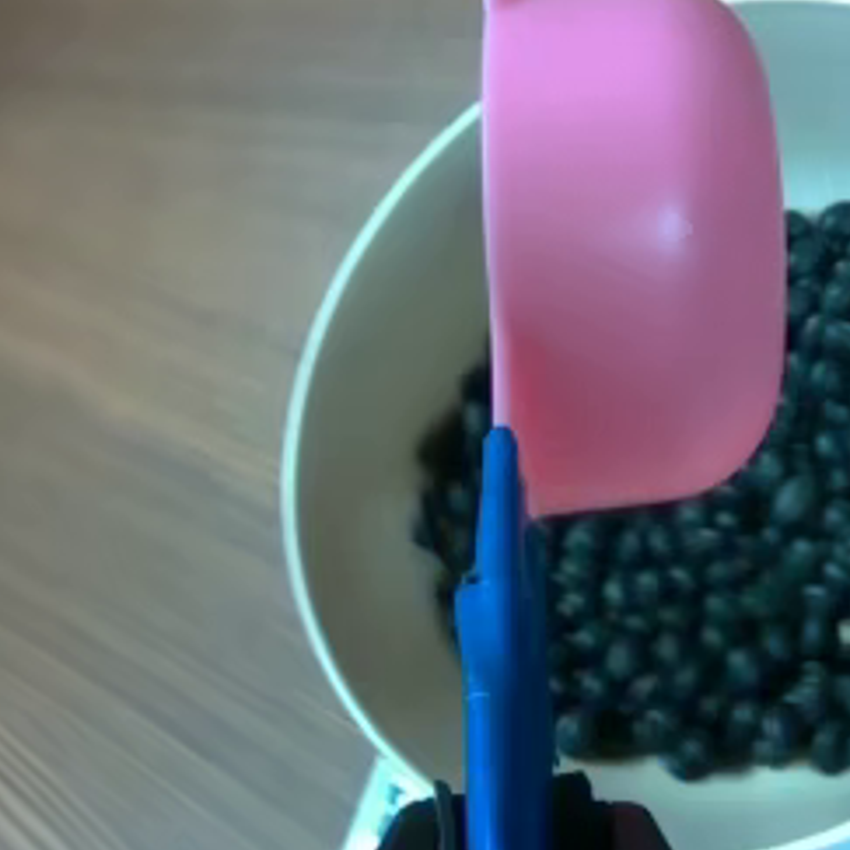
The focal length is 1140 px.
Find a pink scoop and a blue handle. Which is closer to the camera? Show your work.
Pink scoop: at (634, 236), depth ≈ 12.3 cm
Blue handle: at (501, 589), depth ≈ 8.9 cm
Depths: 8.9 < 12.3
Closer: blue handle
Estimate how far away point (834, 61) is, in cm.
22.2
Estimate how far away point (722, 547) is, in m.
0.242
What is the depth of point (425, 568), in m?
0.258
